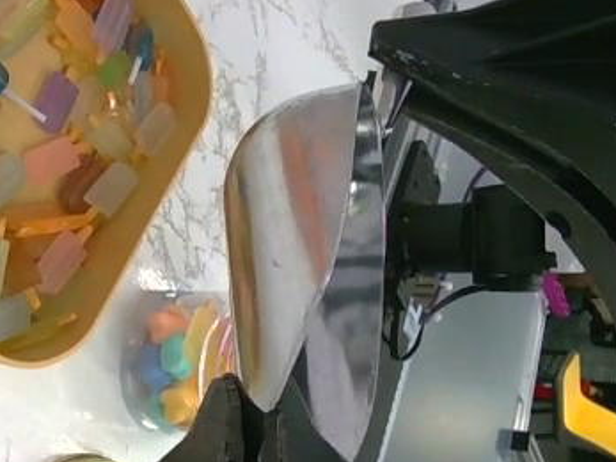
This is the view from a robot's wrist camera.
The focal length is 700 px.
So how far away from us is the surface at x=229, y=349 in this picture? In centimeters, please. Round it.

36 centimeters

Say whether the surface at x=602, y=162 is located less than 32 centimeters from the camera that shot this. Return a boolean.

True

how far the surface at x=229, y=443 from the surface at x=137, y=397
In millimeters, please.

264 millimeters

